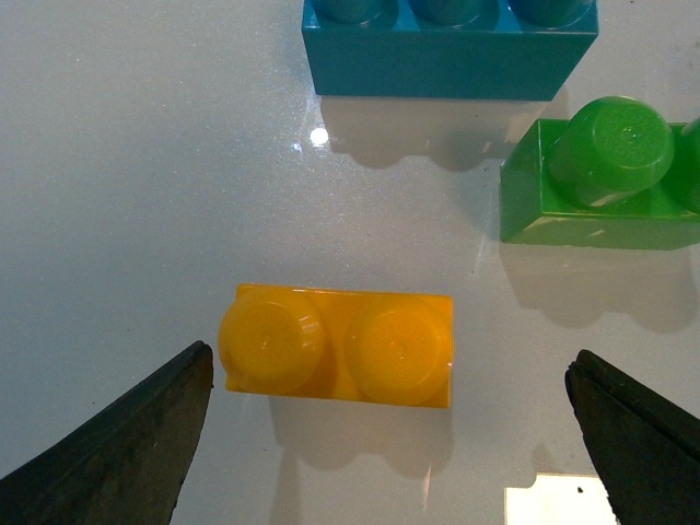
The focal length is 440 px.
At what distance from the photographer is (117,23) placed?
0.196 meters

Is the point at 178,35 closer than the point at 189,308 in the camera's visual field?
No

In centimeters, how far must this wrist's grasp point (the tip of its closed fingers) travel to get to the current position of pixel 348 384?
1.7

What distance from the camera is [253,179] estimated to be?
177 mm

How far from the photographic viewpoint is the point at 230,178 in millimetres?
178

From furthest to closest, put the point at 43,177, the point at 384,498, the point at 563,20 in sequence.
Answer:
the point at 43,177, the point at 384,498, the point at 563,20

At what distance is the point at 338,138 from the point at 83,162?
108mm

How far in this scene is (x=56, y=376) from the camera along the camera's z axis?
0.545ft

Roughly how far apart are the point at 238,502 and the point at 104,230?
0.387 feet

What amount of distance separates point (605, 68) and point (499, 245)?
88 mm

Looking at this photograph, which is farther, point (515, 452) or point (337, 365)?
point (515, 452)

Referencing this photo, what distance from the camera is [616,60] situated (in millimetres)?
177

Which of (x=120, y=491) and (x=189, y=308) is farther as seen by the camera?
(x=189, y=308)

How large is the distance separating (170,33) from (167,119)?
43 mm

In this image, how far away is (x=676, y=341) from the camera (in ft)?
0.515

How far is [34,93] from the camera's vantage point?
191 millimetres

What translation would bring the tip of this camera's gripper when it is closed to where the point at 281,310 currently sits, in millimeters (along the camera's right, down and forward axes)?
(-25, -12, 1)

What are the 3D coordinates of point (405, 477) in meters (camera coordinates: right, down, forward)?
(0.020, 0.074, 0.153)

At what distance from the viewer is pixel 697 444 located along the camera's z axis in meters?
0.070

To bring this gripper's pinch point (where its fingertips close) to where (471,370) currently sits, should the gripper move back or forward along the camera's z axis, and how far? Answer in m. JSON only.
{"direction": "forward", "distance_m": 0.057}

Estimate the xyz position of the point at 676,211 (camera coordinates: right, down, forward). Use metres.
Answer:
(0.094, -0.016, 0.124)

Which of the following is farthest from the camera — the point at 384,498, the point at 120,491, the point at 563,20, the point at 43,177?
the point at 43,177

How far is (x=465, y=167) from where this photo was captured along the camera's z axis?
0.567ft

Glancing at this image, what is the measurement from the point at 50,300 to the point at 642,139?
20.8 centimetres

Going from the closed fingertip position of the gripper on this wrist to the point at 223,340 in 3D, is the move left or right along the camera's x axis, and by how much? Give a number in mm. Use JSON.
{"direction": "left", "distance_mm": 39}

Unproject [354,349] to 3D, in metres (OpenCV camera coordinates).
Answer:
(0.001, 0.019, 0.102)

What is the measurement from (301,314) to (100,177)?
0.428 ft
